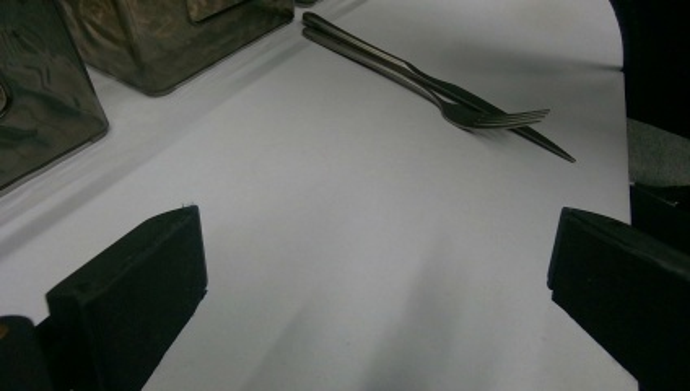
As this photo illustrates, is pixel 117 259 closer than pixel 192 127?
Yes

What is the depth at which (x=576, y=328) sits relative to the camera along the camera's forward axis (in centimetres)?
15.0

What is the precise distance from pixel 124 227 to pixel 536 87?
290mm

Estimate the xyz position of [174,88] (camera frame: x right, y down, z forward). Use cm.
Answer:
(-10.6, -6.6, 21.9)

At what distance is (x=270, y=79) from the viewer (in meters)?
0.238

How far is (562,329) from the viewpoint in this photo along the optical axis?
0.148m

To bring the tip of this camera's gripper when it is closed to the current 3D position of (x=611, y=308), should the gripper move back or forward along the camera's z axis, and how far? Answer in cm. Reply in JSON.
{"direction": "back", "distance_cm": 4.3}

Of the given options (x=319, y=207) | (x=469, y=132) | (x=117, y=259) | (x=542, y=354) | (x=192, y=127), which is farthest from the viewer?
(x=469, y=132)

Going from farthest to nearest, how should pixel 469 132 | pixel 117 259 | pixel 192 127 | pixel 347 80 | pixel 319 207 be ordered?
pixel 347 80 > pixel 469 132 > pixel 192 127 > pixel 319 207 > pixel 117 259

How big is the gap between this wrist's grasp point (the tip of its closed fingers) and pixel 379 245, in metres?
0.054

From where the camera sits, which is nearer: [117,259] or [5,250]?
[117,259]

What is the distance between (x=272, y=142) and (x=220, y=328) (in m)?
0.104

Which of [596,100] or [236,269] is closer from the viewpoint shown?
[236,269]

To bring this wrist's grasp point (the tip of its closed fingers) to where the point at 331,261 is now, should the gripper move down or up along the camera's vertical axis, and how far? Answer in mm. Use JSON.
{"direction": "down", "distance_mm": 22}

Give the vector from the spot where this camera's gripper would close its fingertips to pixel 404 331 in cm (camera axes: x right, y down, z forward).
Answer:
(1.4, 4.7, 2.7)

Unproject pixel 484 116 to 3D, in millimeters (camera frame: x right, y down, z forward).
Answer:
(90, -51, 229)

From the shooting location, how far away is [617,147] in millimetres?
235

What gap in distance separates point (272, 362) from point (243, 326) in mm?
18

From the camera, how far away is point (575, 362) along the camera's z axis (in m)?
0.140

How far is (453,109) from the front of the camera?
23.3cm

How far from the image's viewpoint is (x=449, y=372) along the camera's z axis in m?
0.133

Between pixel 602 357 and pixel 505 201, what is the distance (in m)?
0.082

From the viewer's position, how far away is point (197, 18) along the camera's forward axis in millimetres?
210

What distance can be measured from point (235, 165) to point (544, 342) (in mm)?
165

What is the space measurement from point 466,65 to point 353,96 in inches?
4.26

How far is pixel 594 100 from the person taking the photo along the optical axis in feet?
0.888

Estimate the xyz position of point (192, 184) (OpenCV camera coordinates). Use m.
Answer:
(-0.075, -0.005, 0.174)
